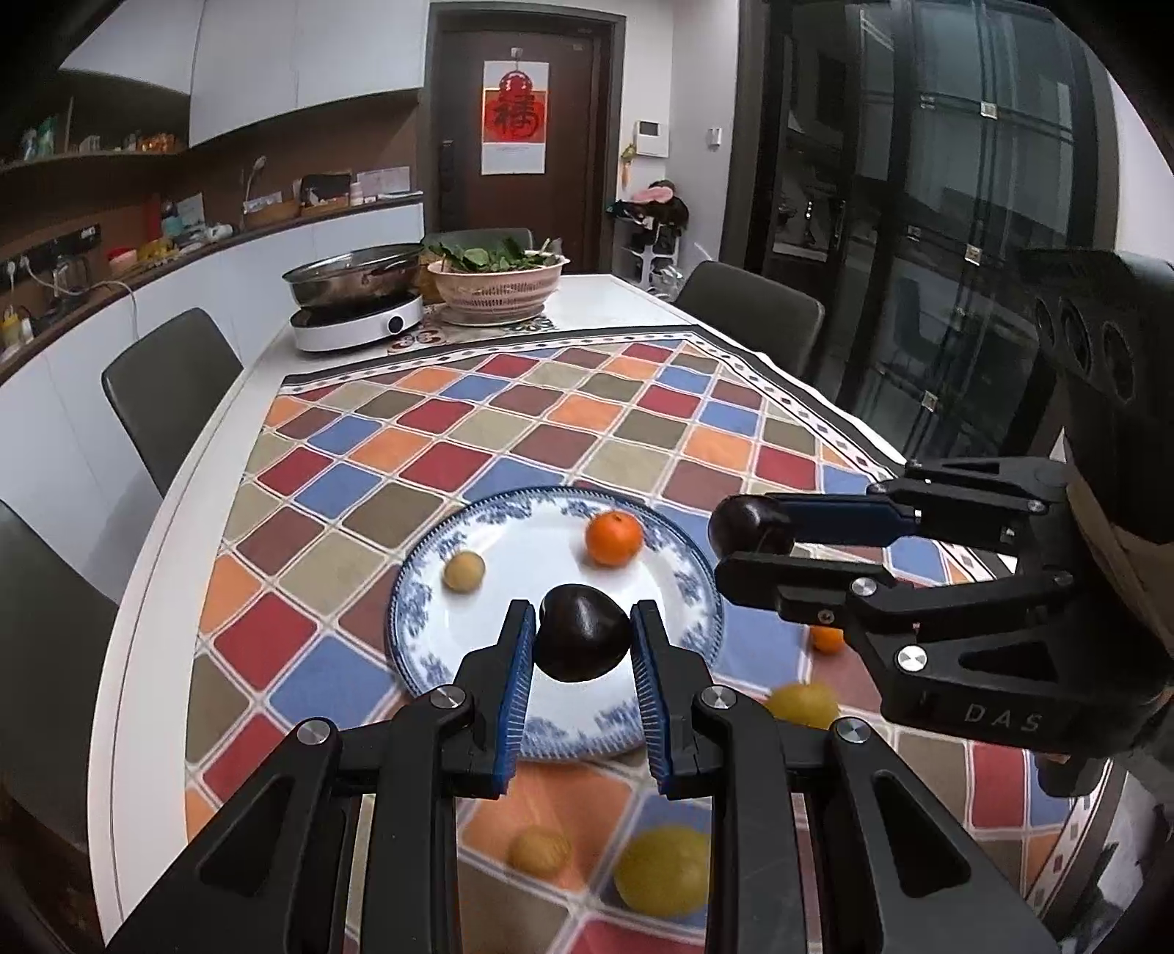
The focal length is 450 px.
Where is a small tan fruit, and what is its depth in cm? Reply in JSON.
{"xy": [464, 571], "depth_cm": 28.7}
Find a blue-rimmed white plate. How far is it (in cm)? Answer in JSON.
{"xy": [441, 665], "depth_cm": 24.5}
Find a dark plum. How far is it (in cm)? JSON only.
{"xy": [584, 633], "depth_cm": 11.4}
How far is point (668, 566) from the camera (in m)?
0.315
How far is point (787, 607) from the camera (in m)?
0.113
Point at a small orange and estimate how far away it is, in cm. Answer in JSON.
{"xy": [830, 641], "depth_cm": 25.4}
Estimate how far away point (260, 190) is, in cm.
125.3
